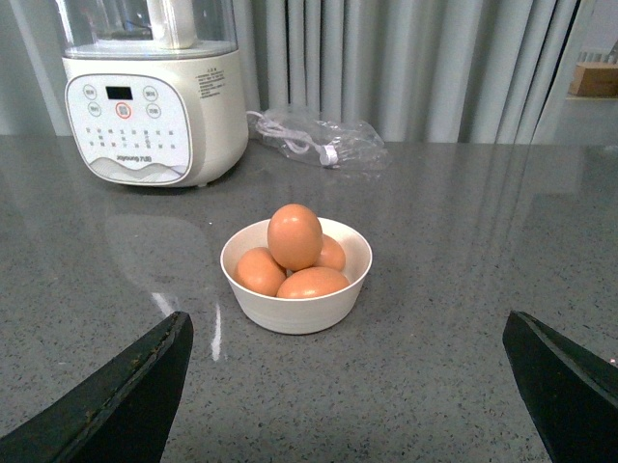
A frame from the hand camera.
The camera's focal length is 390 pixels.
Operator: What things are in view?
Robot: eggs, bowl, white appliance, plastic bag, curtain
Operator: Let me know the depth of the spot at [522, 231]. Answer in a sentence.
Robot: The scene depth at the spot at [522, 231] is 424 millimetres.
Operator: Please compute the straight-line distance between the bowl at [261, 308] and the egg at [294, 235]. Answer in a sentence.
Robot: The 3D distance between the bowl at [261, 308] and the egg at [294, 235] comes to 57 millimetres.
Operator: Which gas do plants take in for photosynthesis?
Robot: carbon dioxide
Operator: In terms of distance from the camera, does the spot at [364, 422] exceed the bowl at [261, 308]? Return a boolean.
Robot: False
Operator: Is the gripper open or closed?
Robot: open
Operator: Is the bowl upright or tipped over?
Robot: upright
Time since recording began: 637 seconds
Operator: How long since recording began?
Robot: 637 seconds
